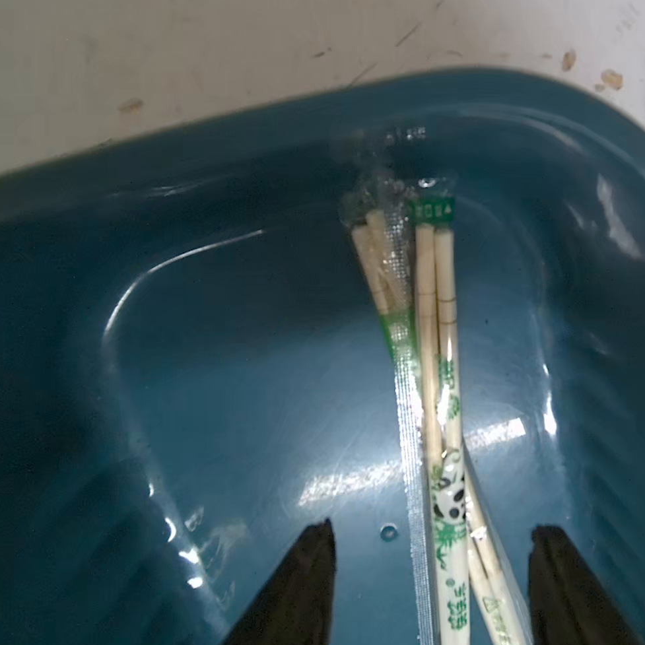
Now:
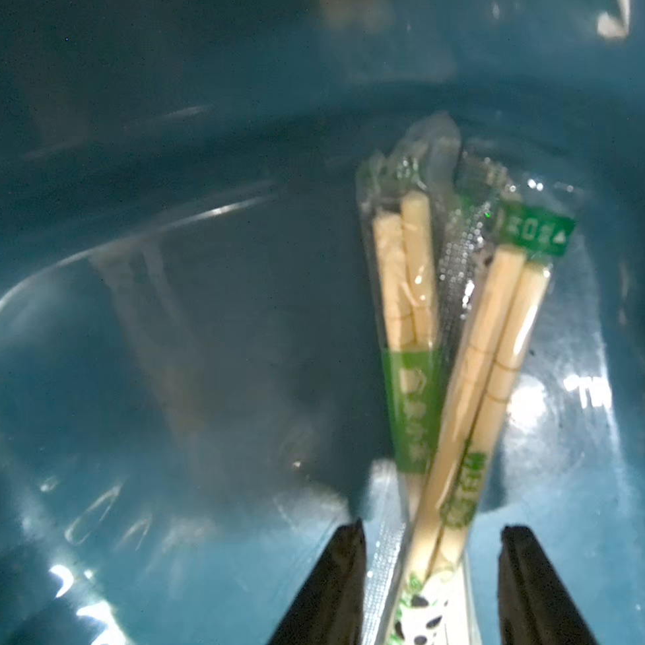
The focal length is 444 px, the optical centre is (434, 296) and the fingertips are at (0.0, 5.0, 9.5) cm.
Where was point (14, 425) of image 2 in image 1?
[130, 370]
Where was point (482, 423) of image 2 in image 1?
[442, 340]
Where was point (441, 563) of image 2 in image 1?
[449, 446]
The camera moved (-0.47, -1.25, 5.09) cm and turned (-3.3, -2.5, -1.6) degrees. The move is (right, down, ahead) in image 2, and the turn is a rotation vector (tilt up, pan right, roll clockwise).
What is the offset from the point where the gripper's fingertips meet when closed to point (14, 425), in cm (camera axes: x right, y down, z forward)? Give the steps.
Same point in image 1: (130, 370)
Lens distortion: small
Without the rotation = (130, 370) rotated by (3.3, 2.5, 1.6) degrees = (158, 334)
Parallax in x = 158 - 14 = 144 px
Pixels from centre = 158 - 434 = -276 px
Depth = (focal length × move right - pixels from centre × move ahead) / parallax = (444 × (-0.47) - (-276) × 5.09) / 144 = (-208.68 - (-1404.84)) / 144 = 1196.16 / 144 = 8.3 cm
Right of the camera = (x - centre x) × depth / focal length = (14 - 434) × 8.3 / 444 = -7.9 cm
Down from the camera = (y - centre y) × depth / focal length = (425 - 296) × 8.3 / 444 = 2.4 cm
Offset = (right, down, depth) - fingertips = (-7.9, 2.4, 8.3) - (0.0, 5.0, 9.5) = (-7.9, -2.6, -1.2) cm
Is that point where the fingertips would close? no
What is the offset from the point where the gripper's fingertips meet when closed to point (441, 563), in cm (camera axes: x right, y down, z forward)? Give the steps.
Same point in image 1: (449, 446)
Lens distortion: small
Without the rotation = (449, 446) rotated by (3.3, 2.5, 1.6) degrees = (464, 419)
Parallax in y = 419 - 563 = -144 px
Pixels from centre = 419 - 296 = 123 px
Depth = (focal length × move down - pixels from centre × move ahead) / parallax = (444 × (-1.25) - 123 × 5.09) / (-144) = (-555 - 626.07) / (-144) = -1181.07 / (-144) = 8.2 cm
Right of the camera ≈ 0.1 cm
Down from the camera ≈ 4.6 cm
Offset = (right, down, depth) - fingertips = (0.1, 4.6, 8.2) - (0.0, 5.0, 9.5) = (0.1, -0.4, -1.3) cm
Is that point where the fingertips would close? yes
